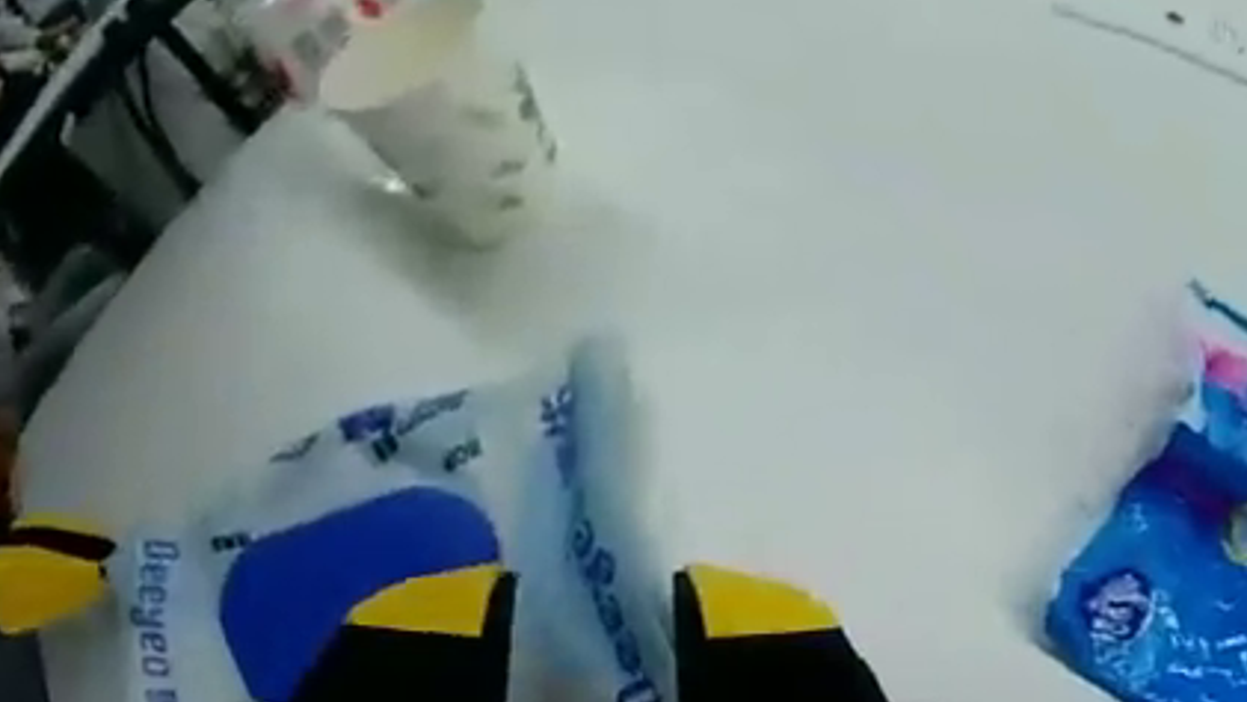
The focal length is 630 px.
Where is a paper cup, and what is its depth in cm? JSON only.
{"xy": [445, 111], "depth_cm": 18.1}
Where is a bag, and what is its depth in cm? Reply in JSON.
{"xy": [510, 475], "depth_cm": 16.4}
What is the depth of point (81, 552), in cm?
17.3
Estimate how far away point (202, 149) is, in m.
1.305
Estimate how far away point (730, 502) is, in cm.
14.9
